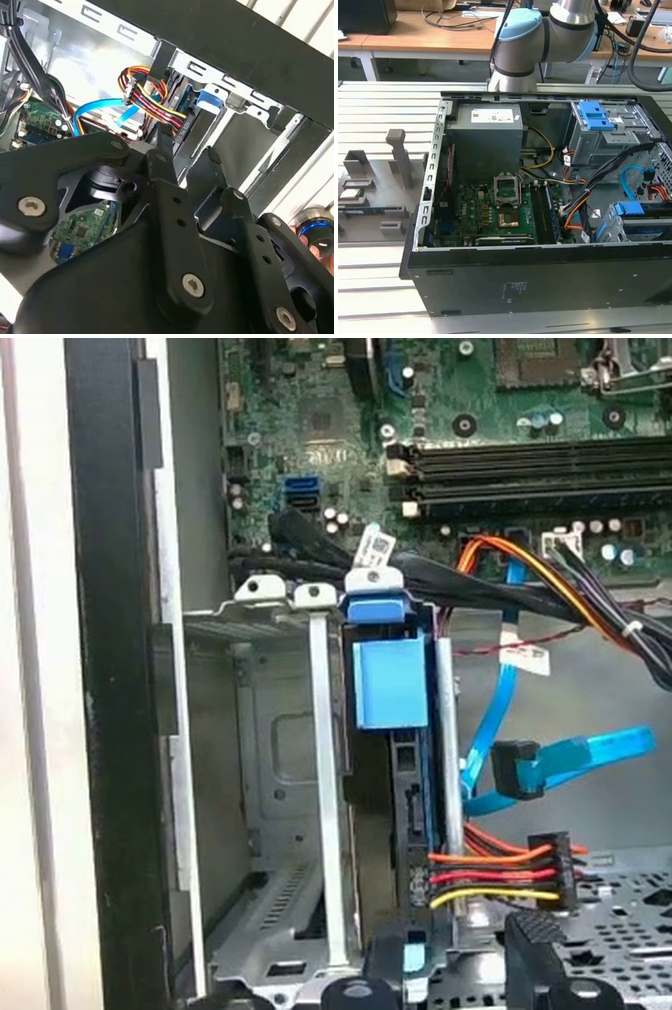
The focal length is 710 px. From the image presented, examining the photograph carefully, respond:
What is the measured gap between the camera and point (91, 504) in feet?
0.67

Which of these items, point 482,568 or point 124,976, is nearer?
point 124,976

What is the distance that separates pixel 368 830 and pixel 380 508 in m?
0.19

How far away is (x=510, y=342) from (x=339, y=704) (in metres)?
0.23

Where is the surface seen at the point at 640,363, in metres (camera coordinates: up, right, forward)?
(0.154, 0.151, 0.335)

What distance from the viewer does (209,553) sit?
1.058ft

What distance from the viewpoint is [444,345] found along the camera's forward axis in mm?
349

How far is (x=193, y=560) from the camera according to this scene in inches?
11.59

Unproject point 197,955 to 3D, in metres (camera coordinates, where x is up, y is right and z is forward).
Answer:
(-0.081, -0.039, 0.207)

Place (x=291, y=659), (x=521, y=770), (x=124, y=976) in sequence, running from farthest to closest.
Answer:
(x=291, y=659) > (x=521, y=770) > (x=124, y=976)

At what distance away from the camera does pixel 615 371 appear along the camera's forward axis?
0.33 metres

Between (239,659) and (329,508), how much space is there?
90 mm

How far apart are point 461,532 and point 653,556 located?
9.7cm

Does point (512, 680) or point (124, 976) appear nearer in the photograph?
point (124, 976)

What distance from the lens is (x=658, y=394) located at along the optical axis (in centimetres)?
33.5

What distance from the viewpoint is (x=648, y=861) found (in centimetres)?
35.0

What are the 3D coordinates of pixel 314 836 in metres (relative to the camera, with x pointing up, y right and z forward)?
(-0.084, -0.010, 0.370)

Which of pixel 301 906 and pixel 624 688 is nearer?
pixel 301 906

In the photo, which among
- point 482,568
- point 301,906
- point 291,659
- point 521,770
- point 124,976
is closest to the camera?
point 124,976

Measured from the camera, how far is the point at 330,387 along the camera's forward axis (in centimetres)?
35.5

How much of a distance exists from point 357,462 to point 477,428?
6.2cm

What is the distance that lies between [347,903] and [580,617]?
15.9 centimetres

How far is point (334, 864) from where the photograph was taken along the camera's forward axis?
21.6 centimetres
